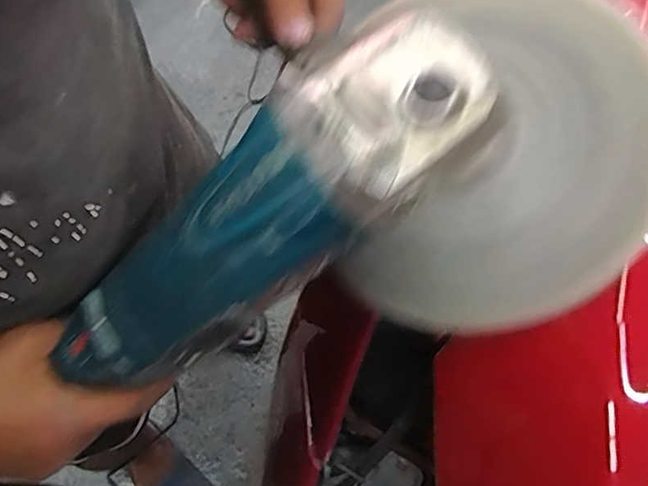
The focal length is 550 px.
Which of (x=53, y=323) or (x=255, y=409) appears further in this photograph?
(x=255, y=409)

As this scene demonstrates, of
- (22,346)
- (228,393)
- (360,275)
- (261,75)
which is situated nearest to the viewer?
(22,346)

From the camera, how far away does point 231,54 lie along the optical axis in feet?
4.933

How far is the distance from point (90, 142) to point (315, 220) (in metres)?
0.132

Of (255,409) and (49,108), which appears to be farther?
(255,409)

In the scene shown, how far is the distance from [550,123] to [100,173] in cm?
26.9

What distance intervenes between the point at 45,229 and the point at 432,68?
0.221 meters

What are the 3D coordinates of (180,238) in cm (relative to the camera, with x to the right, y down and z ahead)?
(-7.9, -0.3, 29.7)

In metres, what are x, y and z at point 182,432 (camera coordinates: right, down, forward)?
(-0.302, 0.402, 1.167)

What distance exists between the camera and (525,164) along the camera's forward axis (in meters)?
0.346

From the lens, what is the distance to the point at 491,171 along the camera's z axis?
0.352 metres

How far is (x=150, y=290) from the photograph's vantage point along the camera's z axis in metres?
0.307

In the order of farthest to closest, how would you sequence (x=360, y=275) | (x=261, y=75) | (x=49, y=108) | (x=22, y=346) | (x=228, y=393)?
(x=261, y=75) → (x=228, y=393) → (x=360, y=275) → (x=22, y=346) → (x=49, y=108)

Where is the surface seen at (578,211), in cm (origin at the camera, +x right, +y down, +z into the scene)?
(14.6, -1.9, 33.3)

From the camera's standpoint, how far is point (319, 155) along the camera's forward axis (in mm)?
267

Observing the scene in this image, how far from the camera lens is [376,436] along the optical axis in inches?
22.61

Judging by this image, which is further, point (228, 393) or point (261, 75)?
point (261, 75)

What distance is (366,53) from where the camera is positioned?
0.295 meters

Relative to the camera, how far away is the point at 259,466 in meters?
1.162

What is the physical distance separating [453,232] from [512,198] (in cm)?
4.0

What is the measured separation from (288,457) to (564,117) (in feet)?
1.173

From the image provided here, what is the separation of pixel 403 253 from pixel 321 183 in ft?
0.351

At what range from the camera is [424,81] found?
27.3 centimetres
